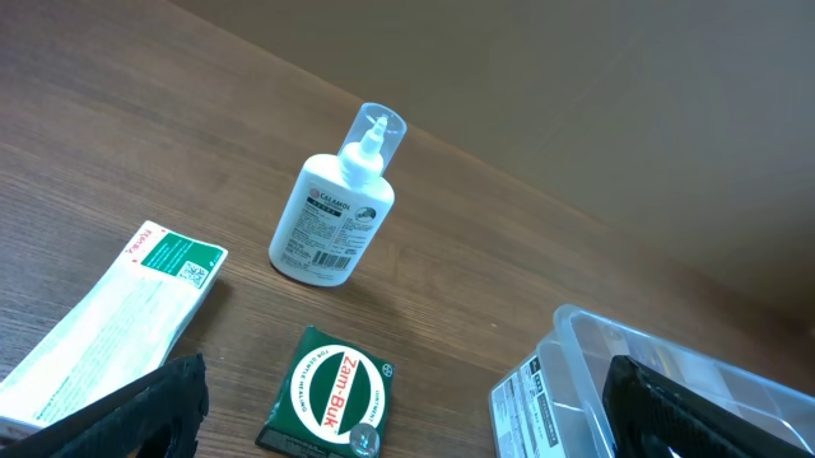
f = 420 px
**Question:** Taking the point where the gripper's fingers meet when closed as the origin, give the x, y, z location of the small white bottle in cm along the camera axes, x right, y up, z backward.
**Answer:** -4.3, 5.2, -16.4

**Question:** I'm trying to figure out where the green packet is compared to the tips of the gripper fingers. Can you give me x, y, z in cm? The axes follow the camera: x right, y up, z backward.
**Answer:** -4.1, -5.5, -13.7

